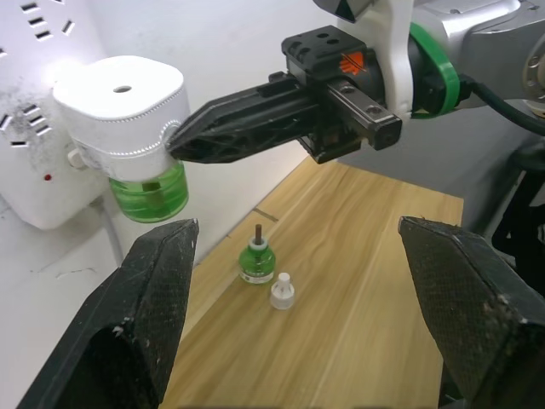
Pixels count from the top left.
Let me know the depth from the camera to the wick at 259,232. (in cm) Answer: 37.7 cm.
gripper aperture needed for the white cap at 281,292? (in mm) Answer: 25 mm.
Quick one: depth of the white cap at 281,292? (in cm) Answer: 37.0 cm.
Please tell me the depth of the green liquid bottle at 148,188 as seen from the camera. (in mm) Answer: 177 mm.
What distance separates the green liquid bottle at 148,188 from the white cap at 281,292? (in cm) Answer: 23.3 cm.
